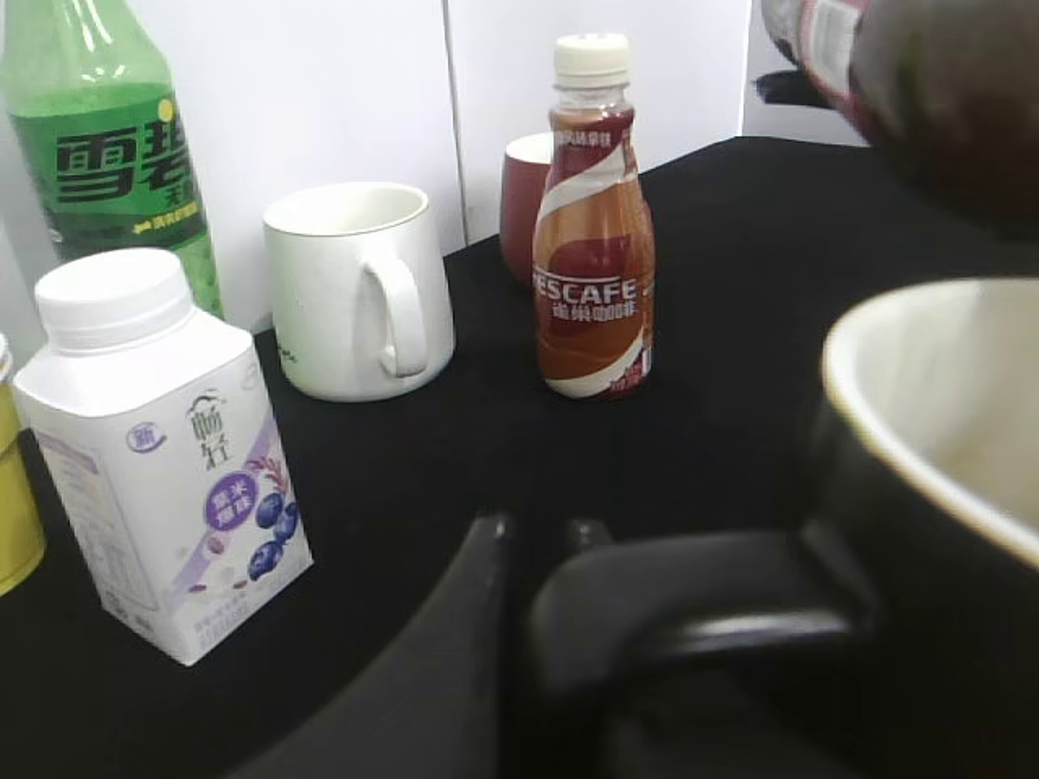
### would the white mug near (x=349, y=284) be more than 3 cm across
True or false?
True

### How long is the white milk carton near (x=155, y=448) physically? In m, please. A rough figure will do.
0.12 m

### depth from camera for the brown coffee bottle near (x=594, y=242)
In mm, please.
350 mm

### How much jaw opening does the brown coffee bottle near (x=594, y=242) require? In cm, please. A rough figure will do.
5 cm

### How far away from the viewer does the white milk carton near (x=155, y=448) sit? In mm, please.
225 mm

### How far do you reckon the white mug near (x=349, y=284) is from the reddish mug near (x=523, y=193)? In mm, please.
154 mm

